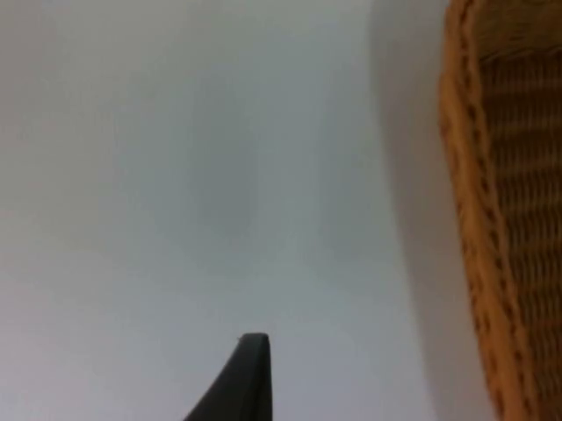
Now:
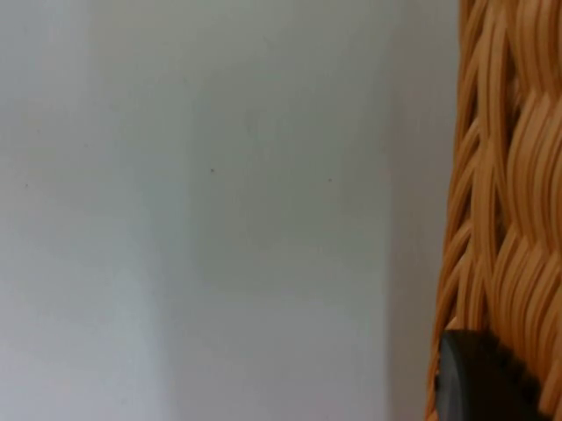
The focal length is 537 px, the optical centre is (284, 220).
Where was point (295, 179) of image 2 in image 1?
[374, 290]
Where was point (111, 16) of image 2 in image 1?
[269, 202]
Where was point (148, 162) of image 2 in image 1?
[286, 281]
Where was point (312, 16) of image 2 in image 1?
[382, 192]
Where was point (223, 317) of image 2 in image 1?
[330, 379]
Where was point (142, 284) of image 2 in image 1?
[281, 355]
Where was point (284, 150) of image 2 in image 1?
[367, 272]
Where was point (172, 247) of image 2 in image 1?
[299, 333]
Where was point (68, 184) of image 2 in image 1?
[243, 295]
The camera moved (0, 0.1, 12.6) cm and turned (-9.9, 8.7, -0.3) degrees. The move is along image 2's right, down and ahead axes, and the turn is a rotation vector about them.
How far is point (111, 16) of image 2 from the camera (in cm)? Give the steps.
Same point in image 1: (269, 202)
Lens distortion: small
Without the rotation = (269, 202) rotated by (9.9, -8.7, 0.3) degrees = (185, 106)
Parallax in y = 106 - 16 = 90 px
Pixels from centre = 106 - 220 = -114 px
Depth = (focal length * move down - pixels from centre * move ahead) / parallax = (537 * 0.1 - (-114) * 12.6) / 90 = (53.7 - (-1436.4)) / 90 = 1490.1 / 90 = 16.6 cm
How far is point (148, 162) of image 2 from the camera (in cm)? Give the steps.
Same point in image 1: (286, 281)
Lens distortion: small
Without the rotation = (286, 281) rotated by (9.9, -8.7, 0.3) degrees = (204, 188)
Parallax in x = 204 - 148 = 56 px
Pixels from centre = 204 - 284 = -80 px
Depth = (focal length * move right - pixels from centre * move ahead) / parallax = (537 * 0 - (-80) * 12.6) / 56 = (0 - (-1008)) / 56 = 1008 / 56 = 18.0 cm
